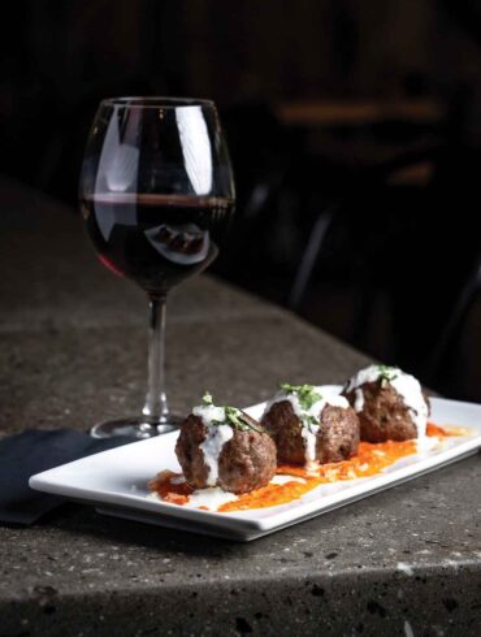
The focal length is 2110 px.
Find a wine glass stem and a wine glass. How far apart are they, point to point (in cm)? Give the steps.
Wine glass stem: at (156, 363), depth ≈ 131.6 cm
Wine glass: at (155, 212), depth ≈ 131.8 cm
Offset across the image ≈ 9.4 cm
Depth offset = 131.8 − 131.6 = 0.2 cm
Total distance = √(offset across the image² + depth offset²) = √(9.4² + 0.2²) = 9.4 cm
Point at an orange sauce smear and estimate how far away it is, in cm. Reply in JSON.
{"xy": [310, 477], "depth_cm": 115.3}
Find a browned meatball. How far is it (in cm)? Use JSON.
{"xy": [233, 458], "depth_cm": 110.9}
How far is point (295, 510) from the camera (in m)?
1.092
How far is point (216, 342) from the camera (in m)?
1.737
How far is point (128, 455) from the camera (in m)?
1.183
